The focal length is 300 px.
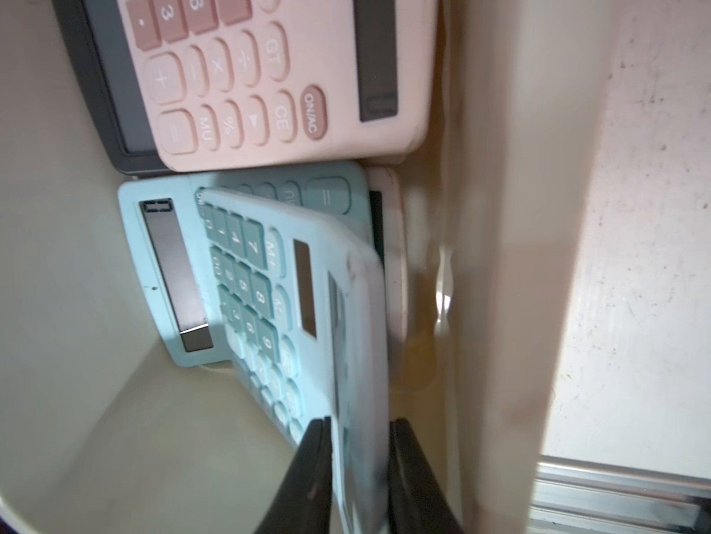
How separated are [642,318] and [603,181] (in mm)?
85

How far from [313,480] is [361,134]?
0.102 meters

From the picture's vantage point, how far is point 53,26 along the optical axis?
14.8 cm

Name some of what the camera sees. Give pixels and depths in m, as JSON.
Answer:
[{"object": "blue calculator", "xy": [274, 286], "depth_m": 0.126}, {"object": "black calculator", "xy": [90, 92], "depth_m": 0.158}, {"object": "pink calculator", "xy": [274, 69], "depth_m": 0.119}]

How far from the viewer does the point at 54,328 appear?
0.510 feet

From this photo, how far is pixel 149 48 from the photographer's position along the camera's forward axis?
0.139m

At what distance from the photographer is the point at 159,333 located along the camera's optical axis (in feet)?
0.661

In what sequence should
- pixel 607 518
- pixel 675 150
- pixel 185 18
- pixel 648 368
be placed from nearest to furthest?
pixel 185 18
pixel 675 150
pixel 648 368
pixel 607 518

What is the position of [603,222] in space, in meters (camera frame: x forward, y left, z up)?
(0.169, -0.144, 0.024)

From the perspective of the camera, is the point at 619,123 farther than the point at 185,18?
Yes

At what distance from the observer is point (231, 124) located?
5.33 inches

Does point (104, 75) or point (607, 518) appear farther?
point (607, 518)

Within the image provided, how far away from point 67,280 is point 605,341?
1.036ft

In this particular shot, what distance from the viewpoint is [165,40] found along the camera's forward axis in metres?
0.135

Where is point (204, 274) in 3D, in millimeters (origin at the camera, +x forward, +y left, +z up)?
(189, 94, -4)

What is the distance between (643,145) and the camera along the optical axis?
15.3 cm

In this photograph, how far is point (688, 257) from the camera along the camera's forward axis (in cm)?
16.3

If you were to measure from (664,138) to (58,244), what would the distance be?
31.6cm
